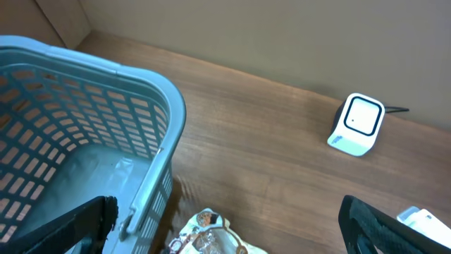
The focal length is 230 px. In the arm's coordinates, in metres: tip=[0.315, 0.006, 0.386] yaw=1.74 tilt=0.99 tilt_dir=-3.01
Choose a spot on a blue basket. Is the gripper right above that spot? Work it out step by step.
Blue basket: pixel (152, 80)
Going straight down, the gripper lands at: (209, 249)
Gap right in the image: about -0.082 m
Gap up in the image: about 0.170 m
Image right, in the arm's axes = (cos(yaw), sin(yaw)) = (cos(1.74), sin(1.74)) = (-0.168, 0.986)
Image up, in the arm's axes = (-sin(yaw), cos(yaw)) = (-0.986, -0.168)
Move = gap right * image right + gap up * image up = -0.082 * (-0.168, 0.986) + 0.170 * (-0.986, -0.168) = (-0.154, -0.109) m
New position = tip + move = (0.315, 0.006) + (-0.154, -0.109) = (0.161, -0.103) m
Length of the move = sqrt((-0.154)^2 + (-0.109)^2) = 0.189 m
Lined up (within 0.02 m)? 0.189 >= 0.02, so no
